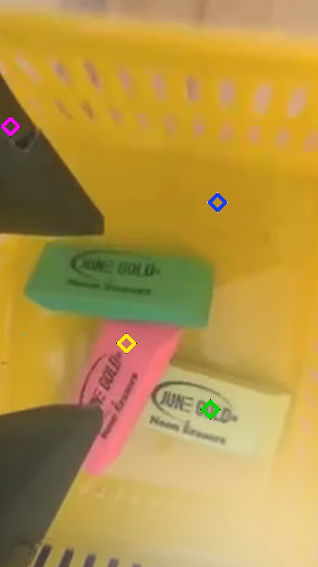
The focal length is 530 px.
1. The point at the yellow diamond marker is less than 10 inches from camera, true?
yes
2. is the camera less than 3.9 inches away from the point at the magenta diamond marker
yes
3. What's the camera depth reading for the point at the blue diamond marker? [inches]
Depth: 5.8 inches.
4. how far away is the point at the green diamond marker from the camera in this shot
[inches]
Looks like 5.9 inches.
